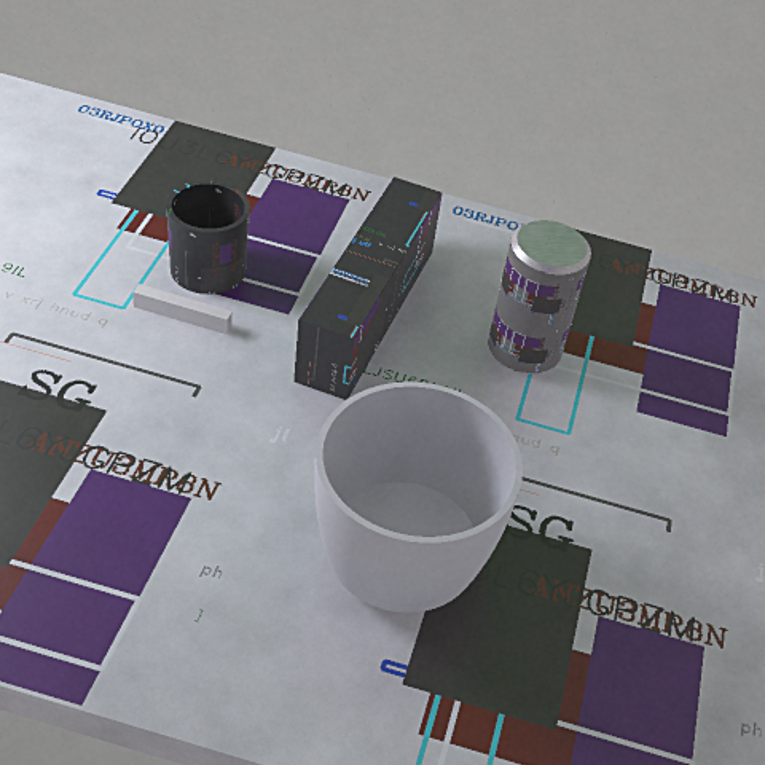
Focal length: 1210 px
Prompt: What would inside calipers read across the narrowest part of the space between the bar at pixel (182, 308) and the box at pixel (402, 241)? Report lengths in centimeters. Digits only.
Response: 7.2

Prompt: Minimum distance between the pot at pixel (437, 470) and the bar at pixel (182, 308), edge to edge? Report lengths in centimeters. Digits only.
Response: 19.1

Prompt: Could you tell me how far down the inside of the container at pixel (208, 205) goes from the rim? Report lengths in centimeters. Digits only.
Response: 6.7

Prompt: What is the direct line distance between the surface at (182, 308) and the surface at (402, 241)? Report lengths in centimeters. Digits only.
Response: 19.2

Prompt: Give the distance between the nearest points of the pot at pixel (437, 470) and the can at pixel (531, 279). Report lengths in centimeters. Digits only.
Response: 13.9

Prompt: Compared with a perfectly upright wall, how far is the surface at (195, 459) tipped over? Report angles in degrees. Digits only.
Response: 90

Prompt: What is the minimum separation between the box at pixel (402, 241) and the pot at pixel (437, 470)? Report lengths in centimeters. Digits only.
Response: 7.9

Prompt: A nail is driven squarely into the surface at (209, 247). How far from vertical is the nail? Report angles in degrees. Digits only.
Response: 88

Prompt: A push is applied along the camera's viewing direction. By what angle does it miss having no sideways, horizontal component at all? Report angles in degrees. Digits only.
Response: 44

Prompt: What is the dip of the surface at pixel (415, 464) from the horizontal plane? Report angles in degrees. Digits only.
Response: 78

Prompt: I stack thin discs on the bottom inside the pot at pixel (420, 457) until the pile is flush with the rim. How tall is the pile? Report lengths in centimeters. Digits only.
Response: 9.4

